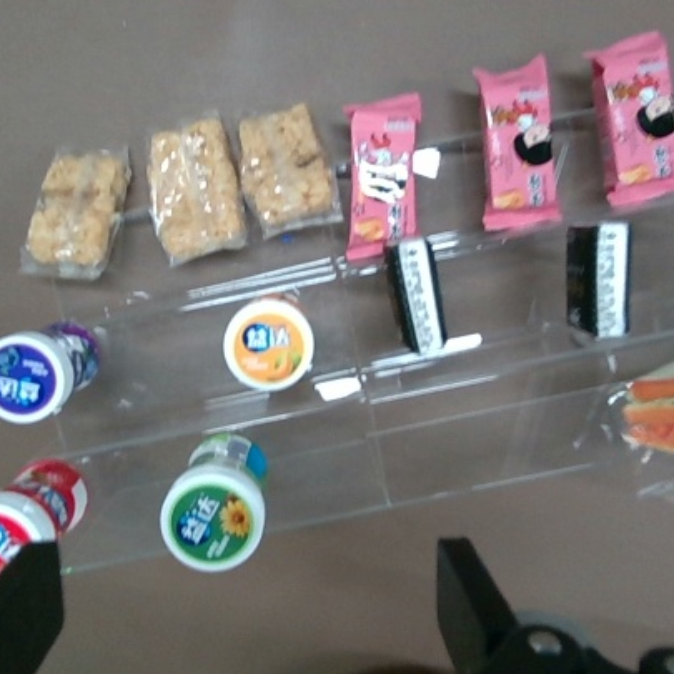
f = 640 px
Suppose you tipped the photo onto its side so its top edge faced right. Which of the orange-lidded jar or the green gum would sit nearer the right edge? The orange-lidded jar
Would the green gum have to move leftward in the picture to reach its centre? No
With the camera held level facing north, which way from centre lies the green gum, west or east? West
